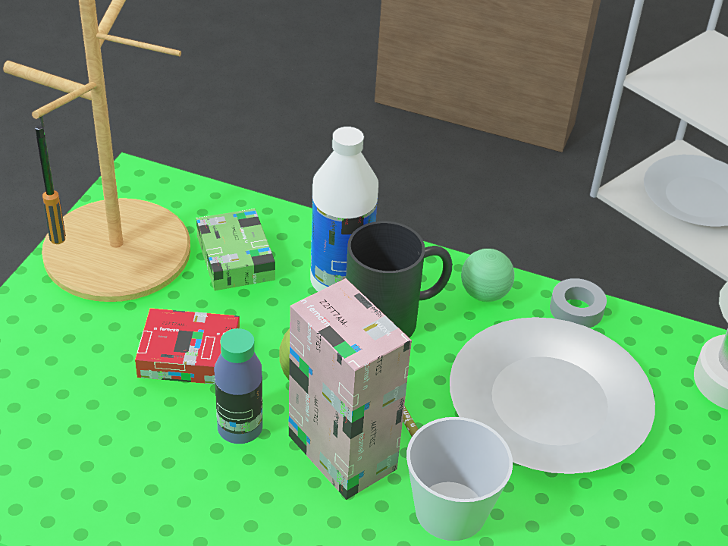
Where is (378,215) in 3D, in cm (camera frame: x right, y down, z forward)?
(2.7, -11.2, 235.0)

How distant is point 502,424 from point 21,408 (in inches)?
18.19

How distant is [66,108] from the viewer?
2.55 metres

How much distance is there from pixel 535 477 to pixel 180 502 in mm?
328

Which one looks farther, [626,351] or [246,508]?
[626,351]

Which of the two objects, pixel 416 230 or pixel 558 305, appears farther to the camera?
pixel 416 230

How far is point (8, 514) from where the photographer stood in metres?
1.06

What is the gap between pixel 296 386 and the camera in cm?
107.7

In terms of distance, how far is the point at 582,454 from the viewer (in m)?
1.13

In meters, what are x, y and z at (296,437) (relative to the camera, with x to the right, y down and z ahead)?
(-0.064, 0.155, 1.127)

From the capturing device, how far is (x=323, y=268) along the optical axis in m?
1.26

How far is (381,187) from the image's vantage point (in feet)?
7.92

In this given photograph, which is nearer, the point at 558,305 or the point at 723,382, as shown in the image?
the point at 723,382

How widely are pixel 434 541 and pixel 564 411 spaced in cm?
20.2

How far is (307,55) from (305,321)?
1823 mm

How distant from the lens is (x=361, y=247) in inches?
48.16

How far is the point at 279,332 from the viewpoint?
1239 mm
